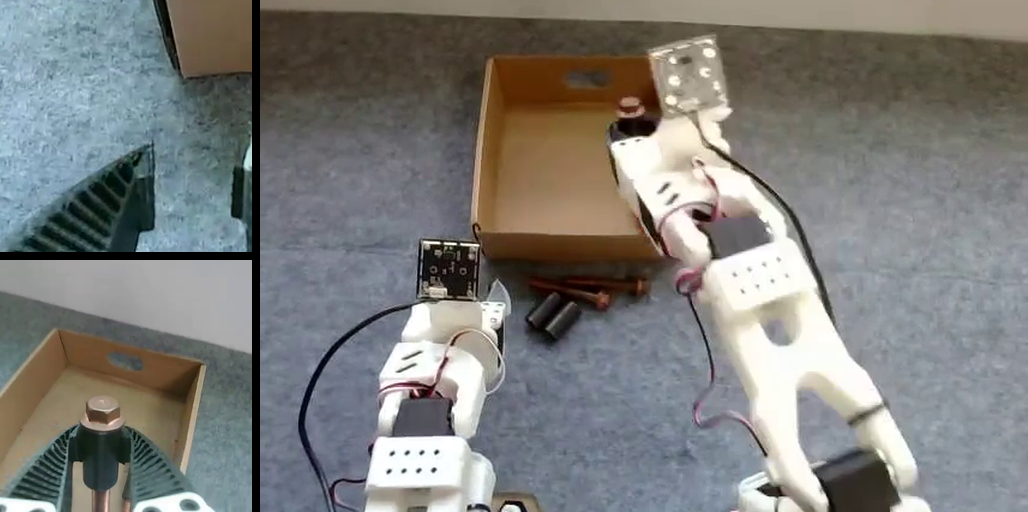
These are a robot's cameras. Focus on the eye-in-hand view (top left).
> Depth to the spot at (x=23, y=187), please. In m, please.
0.170 meters.
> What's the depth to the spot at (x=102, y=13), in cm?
18.9 centimeters.
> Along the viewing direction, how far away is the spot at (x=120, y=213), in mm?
110 millimeters.
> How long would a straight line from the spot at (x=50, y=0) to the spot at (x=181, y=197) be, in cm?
8.8 centimeters.
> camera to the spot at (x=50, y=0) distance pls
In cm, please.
19.5 centimeters.
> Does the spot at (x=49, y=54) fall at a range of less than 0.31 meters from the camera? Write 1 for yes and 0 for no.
1
